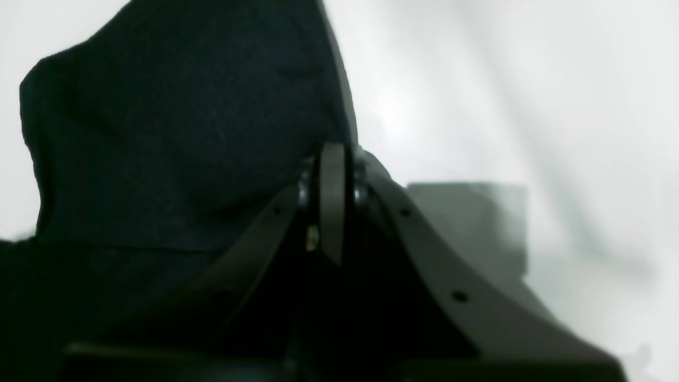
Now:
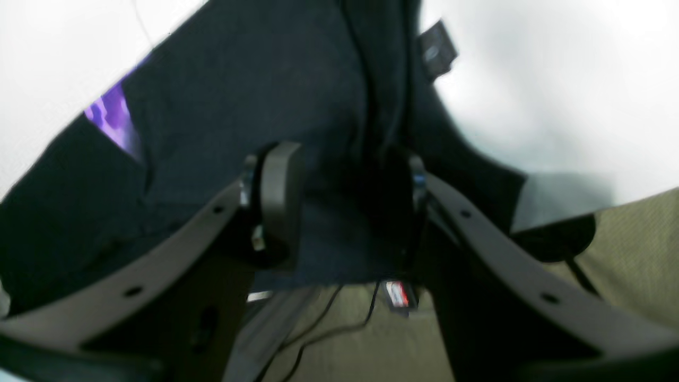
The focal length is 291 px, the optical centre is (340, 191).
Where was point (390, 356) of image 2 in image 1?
out of view
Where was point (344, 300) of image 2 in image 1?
out of view
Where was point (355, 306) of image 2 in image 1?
out of view
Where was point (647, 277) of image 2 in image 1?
out of view
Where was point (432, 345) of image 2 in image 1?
out of view
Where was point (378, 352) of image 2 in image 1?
out of view
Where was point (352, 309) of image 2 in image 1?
out of view
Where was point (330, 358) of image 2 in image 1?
out of view
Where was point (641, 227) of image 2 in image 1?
out of view
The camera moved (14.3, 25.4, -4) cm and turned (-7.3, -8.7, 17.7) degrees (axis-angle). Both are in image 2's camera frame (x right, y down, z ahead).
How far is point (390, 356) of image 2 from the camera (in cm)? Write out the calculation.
Match in image 1: out of view, so can't triangulate
Estimated depth ≈ 109.9 cm
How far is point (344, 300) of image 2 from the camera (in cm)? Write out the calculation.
Match in image 1: out of view, so can't triangulate
Estimated depth ≈ 110.4 cm
